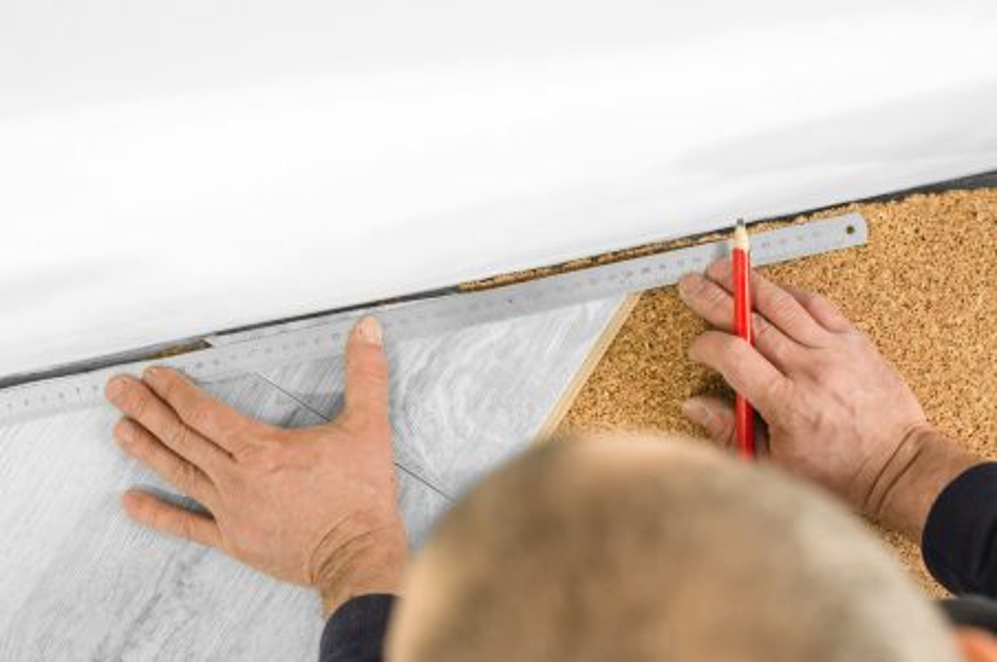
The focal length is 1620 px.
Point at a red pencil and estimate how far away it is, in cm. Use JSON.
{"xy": [744, 332], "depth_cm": 103.2}
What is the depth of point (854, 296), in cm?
108.9
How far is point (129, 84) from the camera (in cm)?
64.3
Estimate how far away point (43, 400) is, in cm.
101.0
